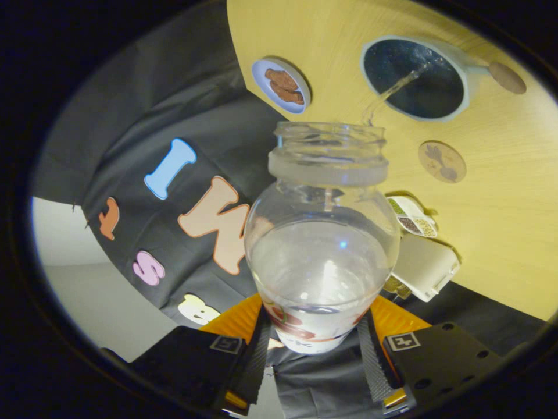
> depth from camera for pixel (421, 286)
approximately 303 mm
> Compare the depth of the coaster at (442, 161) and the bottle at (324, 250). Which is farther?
the coaster
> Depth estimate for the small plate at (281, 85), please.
approximately 350 mm
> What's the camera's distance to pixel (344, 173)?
approximately 59 mm
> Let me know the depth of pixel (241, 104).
approximately 683 mm
